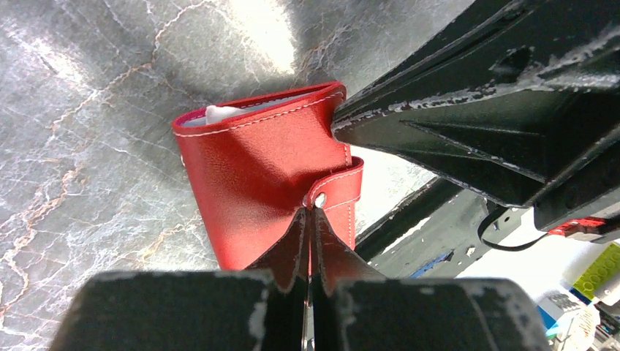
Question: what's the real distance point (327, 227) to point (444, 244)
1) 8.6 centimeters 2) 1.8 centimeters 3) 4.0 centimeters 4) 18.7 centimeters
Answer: 4) 18.7 centimeters

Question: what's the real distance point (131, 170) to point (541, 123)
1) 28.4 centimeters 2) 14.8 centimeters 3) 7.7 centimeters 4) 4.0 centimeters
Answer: 2) 14.8 centimeters

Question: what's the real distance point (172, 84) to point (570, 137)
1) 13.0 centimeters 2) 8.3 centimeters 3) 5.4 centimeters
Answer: 1) 13.0 centimeters

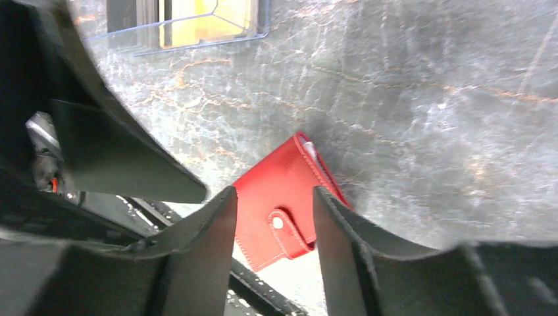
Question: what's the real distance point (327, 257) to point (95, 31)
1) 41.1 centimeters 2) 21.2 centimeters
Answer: 1) 41.1 centimeters

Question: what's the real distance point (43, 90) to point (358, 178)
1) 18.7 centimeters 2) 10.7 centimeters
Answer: 1) 18.7 centimeters

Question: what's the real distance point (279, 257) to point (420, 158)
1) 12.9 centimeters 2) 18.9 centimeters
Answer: 1) 12.9 centimeters

